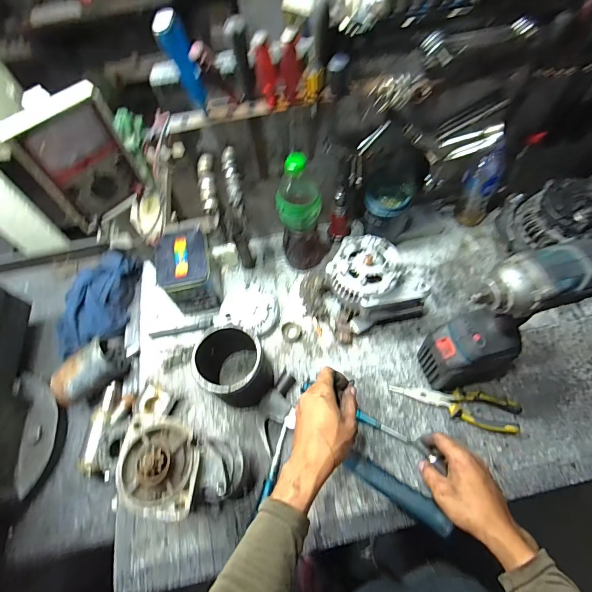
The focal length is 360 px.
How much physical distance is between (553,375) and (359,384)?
0.338m

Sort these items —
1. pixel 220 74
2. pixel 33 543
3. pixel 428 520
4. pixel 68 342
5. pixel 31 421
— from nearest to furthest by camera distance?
pixel 220 74
pixel 428 520
pixel 33 543
pixel 31 421
pixel 68 342

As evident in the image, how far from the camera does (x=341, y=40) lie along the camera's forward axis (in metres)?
0.446

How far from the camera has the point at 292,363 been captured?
67.7cm

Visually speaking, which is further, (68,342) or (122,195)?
(68,342)

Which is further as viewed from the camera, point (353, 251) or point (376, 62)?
point (353, 251)

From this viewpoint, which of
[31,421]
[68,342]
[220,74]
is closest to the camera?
[220,74]

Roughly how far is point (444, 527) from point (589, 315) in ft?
1.570

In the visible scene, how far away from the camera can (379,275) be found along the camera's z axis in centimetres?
59.5

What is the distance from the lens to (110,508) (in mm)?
612

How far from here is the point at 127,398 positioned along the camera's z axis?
64.6 centimetres

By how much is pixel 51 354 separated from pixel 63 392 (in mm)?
183

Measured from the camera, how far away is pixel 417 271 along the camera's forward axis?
2.448 ft

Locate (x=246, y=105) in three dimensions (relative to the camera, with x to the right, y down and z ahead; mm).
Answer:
(-72, -276, 495)

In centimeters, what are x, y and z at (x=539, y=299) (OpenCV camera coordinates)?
(24.2, 0.3, 35.3)

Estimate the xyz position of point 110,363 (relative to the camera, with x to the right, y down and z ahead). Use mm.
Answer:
(-338, 121, 662)

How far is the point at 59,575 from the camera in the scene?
4.210ft

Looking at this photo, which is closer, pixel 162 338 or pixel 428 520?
pixel 428 520

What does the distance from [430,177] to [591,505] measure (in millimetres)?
1539

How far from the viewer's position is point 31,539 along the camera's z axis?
59.9cm

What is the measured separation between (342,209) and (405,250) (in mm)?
175

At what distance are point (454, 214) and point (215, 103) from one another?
1.904 feet

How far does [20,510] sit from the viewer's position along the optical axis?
2.022ft
